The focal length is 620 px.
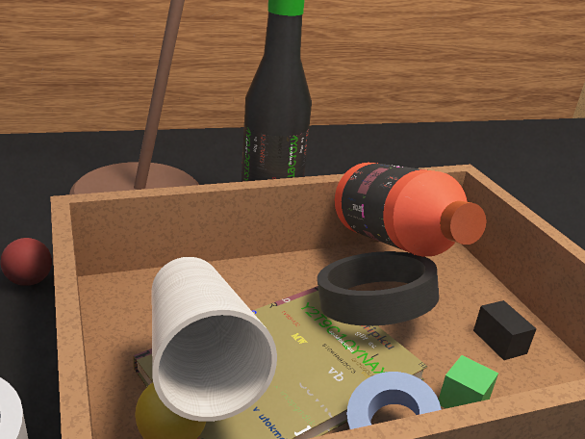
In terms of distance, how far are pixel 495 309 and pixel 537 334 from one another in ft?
0.17

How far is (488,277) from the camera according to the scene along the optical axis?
1.931 ft

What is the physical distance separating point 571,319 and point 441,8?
0.66m

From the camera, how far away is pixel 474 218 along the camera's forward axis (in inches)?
17.54

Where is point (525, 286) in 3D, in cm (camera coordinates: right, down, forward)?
(20.5, 5.9, 55.2)

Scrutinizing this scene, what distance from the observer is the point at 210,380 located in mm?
368

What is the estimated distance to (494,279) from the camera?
23.09 inches

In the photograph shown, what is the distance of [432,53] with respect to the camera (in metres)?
1.05

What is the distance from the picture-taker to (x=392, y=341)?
1.557ft

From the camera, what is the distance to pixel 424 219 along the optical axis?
46.2 centimetres

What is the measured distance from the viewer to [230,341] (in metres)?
0.39

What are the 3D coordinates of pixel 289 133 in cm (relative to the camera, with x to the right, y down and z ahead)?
(-0.3, -7.6, 55.3)

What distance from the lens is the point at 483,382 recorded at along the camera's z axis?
424 millimetres

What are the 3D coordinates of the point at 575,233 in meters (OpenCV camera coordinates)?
(0.309, 0.016, 0.686)

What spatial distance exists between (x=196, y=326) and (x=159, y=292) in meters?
0.05

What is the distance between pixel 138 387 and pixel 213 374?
8.4 cm

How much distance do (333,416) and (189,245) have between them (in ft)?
0.72
